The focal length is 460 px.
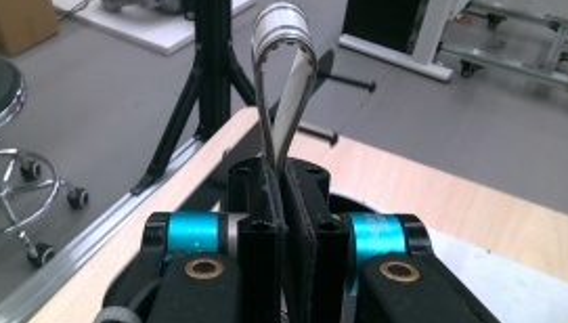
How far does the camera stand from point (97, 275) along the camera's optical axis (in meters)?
0.414

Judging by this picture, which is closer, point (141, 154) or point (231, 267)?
point (231, 267)

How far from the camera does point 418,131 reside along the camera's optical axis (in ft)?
5.616

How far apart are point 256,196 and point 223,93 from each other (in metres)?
1.291

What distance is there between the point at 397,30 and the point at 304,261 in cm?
210.9

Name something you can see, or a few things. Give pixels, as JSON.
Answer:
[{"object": "strap", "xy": [288, 103]}]

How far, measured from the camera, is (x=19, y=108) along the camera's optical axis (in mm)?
932

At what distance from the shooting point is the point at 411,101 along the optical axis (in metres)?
1.852

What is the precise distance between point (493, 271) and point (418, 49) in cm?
171.1

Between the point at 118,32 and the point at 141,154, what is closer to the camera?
the point at 141,154

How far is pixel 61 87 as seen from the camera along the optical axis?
1.744 metres

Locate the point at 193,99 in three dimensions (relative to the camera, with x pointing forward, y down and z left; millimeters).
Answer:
(1329, -182, 268)

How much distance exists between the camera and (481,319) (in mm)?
67

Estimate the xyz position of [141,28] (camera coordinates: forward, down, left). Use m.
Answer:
(2.099, -0.627, 0.674)

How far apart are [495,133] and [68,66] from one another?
1.712 m

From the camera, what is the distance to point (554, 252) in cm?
49.8

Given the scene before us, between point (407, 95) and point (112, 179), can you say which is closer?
point (112, 179)

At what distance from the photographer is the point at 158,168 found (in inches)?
53.68
